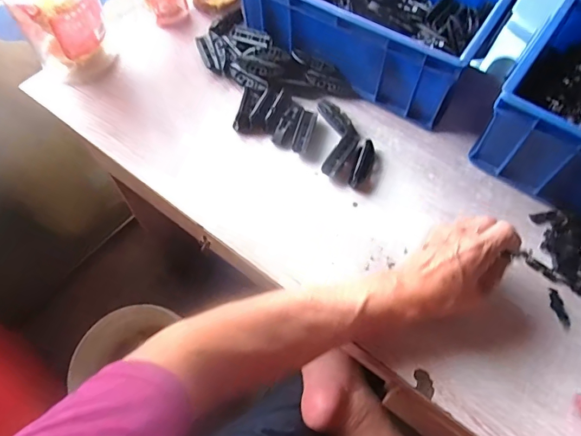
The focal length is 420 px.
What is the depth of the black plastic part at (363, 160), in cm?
54.5
